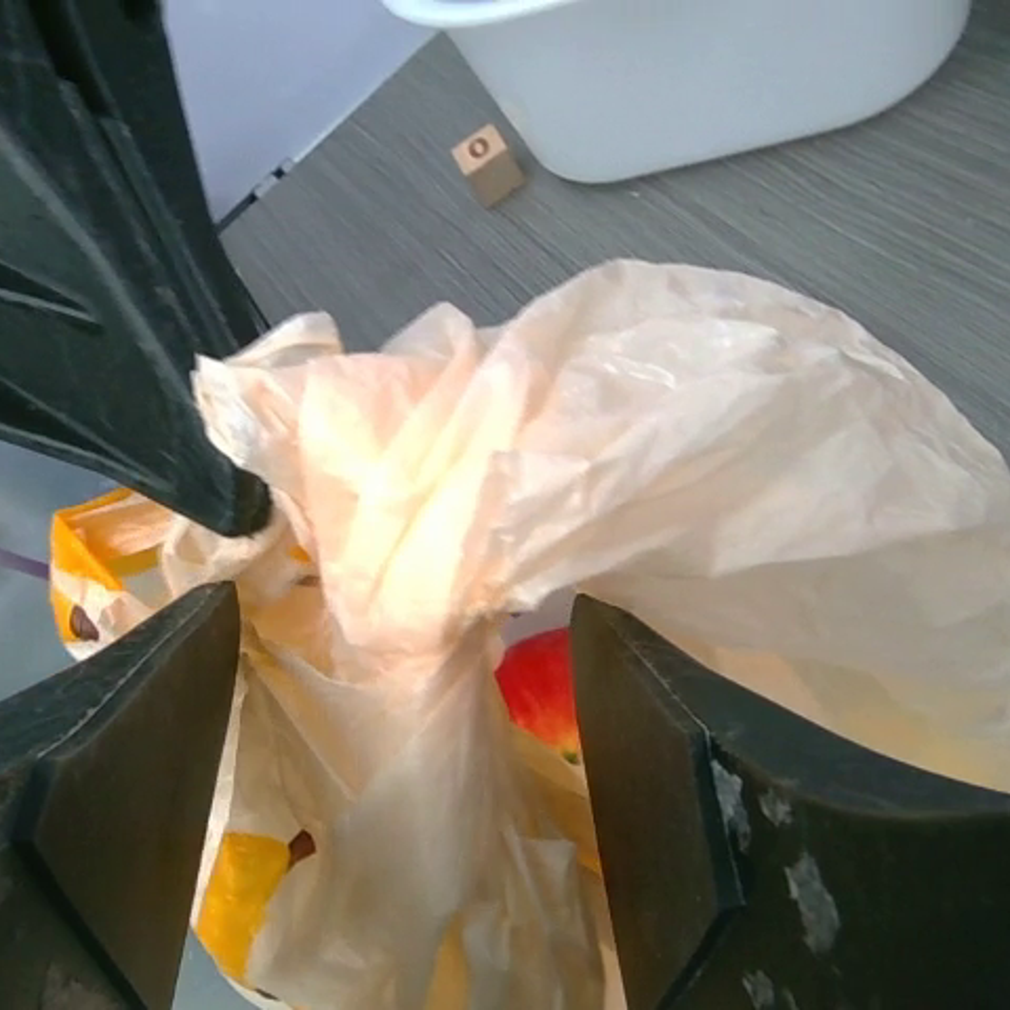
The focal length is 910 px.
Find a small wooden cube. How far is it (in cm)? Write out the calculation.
Position in the image: (485, 160)
Edges: (469, 134), (508, 197)
Size in pixels = sqrt((508 - 469)^2 + (197 - 134)^2) = 74 px
True size ≈ 4.4 cm
Distance from the camera = focal length * true size / size in pixels = 910 * 4.4 / 74 = 54.1 cm
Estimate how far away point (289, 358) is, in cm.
12.4
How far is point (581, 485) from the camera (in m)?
0.113
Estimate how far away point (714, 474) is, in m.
0.122
